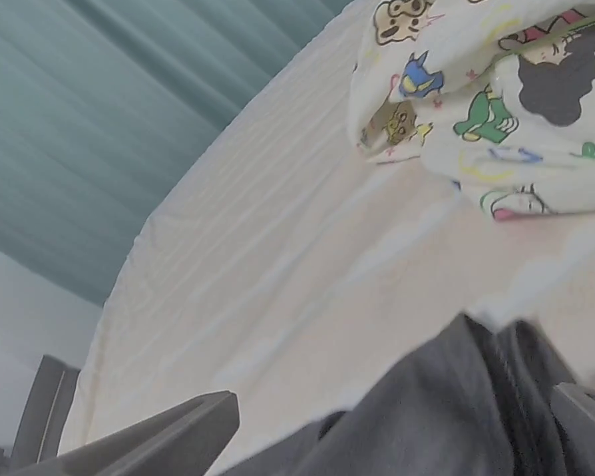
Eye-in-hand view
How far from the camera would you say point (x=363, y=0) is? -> around 78.4 centimeters
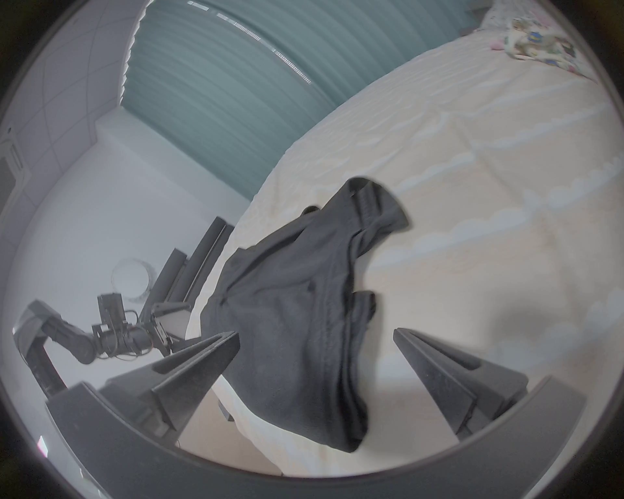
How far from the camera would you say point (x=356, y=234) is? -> around 13.3 centimeters
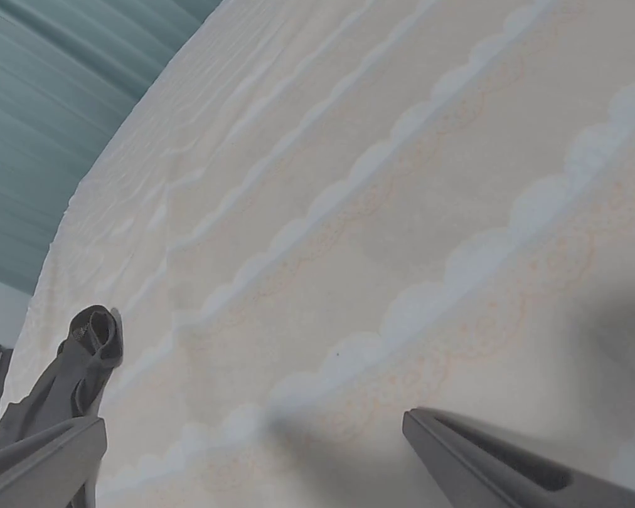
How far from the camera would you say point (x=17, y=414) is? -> around 27.1 centimeters
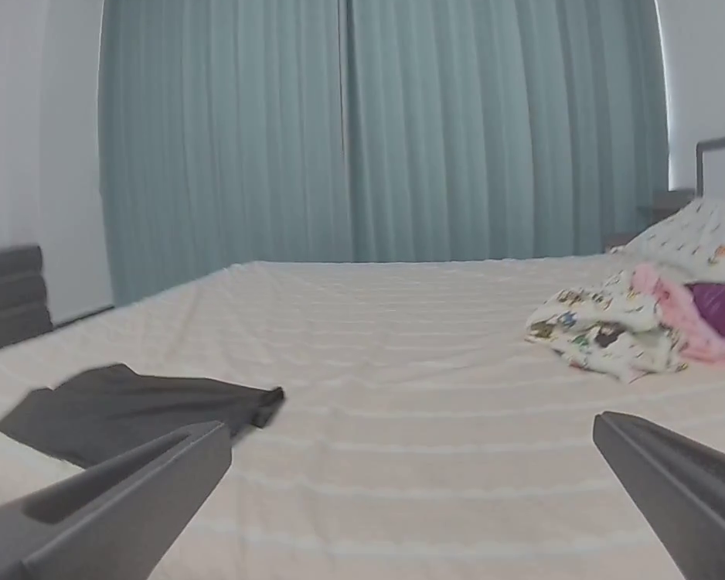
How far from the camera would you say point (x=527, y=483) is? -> around 36.9 centimeters
